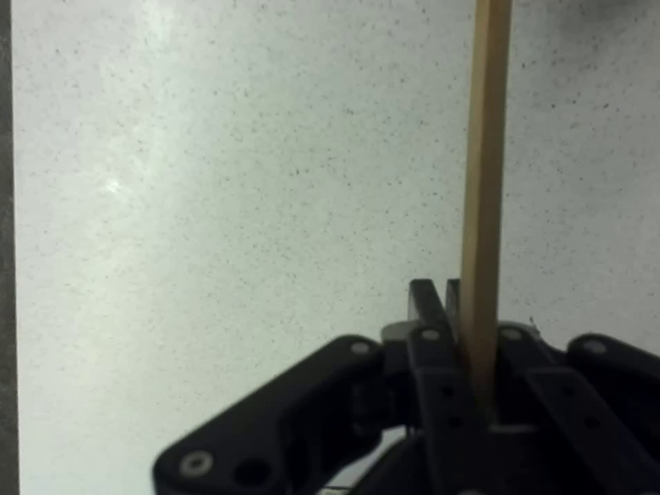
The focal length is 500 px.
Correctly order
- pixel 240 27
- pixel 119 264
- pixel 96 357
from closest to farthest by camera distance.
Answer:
pixel 240 27 < pixel 119 264 < pixel 96 357

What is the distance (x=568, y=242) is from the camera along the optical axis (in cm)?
33.1

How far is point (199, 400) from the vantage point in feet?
1.490

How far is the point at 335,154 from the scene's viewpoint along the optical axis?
301mm

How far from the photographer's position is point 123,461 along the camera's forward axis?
20.56 inches

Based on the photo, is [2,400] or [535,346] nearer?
[535,346]

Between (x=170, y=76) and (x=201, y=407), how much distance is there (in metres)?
0.302

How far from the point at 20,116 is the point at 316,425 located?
283mm

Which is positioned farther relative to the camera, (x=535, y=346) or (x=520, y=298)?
(x=520, y=298)

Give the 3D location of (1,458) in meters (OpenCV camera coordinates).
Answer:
(-1.428, 0.917, 2.233)

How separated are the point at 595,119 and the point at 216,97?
0.213 m

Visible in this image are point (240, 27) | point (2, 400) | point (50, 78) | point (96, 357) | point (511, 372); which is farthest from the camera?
point (2, 400)

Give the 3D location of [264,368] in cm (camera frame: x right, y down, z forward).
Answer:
(-5.5, 10.1, 42.4)

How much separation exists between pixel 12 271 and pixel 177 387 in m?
1.392

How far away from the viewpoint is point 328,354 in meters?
0.118

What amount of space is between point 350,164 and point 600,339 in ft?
0.674

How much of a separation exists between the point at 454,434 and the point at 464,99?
0.751ft

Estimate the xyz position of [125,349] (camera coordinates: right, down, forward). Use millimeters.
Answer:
(-167, 83, 416)

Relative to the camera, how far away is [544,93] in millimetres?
272

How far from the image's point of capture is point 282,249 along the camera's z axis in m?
0.347

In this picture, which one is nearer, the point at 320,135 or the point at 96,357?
the point at 320,135

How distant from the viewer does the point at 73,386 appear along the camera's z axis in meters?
0.450

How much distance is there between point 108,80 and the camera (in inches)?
11.06
